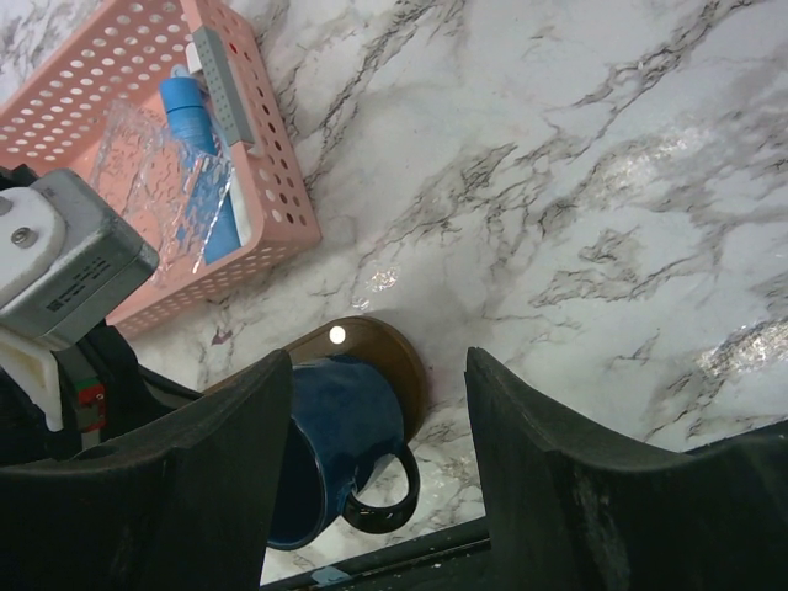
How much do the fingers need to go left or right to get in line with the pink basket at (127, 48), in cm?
left 20.3 centimeters
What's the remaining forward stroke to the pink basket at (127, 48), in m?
~0.309 meters
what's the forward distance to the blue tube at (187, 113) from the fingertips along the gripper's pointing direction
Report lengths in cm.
~25.9 centimeters
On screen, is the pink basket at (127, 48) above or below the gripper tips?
above
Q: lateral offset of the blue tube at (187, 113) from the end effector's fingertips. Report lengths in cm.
left 15.1 centimeters
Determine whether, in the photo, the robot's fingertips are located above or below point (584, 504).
above
